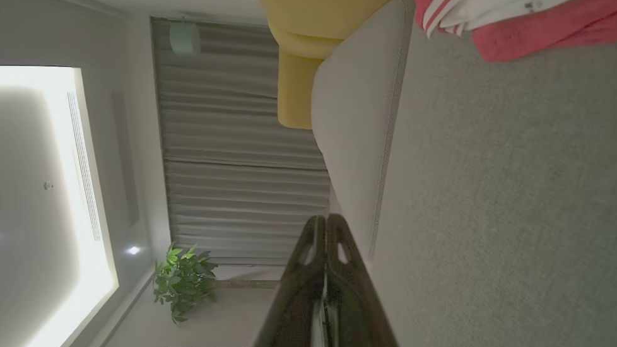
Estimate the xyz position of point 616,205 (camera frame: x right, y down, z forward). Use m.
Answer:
(0.120, 0.012, 0.111)

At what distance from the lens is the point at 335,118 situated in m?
1.028

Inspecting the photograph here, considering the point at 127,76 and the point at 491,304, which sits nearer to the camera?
the point at 491,304

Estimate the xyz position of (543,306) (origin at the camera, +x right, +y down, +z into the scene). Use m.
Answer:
(0.113, 0.064, 0.137)

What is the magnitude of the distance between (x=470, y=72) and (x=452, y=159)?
2.42 inches

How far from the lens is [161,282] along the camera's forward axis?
324.5 cm

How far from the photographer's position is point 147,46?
10.782ft

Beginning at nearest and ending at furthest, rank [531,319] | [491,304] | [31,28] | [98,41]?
[531,319] → [491,304] → [31,28] → [98,41]

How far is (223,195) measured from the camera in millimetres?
3890

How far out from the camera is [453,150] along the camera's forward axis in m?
0.228

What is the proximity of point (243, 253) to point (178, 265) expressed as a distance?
0.934 m

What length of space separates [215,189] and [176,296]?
4.254 feet

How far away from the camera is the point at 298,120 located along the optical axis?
9.337 ft

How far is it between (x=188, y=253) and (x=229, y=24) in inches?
98.89

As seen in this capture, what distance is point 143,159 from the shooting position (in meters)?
3.535

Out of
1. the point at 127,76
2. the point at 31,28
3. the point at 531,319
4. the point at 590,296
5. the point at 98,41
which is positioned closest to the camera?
the point at 590,296

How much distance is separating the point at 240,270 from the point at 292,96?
92.49 inches

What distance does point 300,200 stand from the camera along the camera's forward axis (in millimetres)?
3955

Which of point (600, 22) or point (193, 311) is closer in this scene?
point (600, 22)

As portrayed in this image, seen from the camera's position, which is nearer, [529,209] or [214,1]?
[529,209]

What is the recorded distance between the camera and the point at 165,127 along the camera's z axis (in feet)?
11.987

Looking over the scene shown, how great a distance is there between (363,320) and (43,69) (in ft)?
9.722

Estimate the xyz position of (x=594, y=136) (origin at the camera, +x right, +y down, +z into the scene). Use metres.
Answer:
(0.120, -0.016, 0.123)
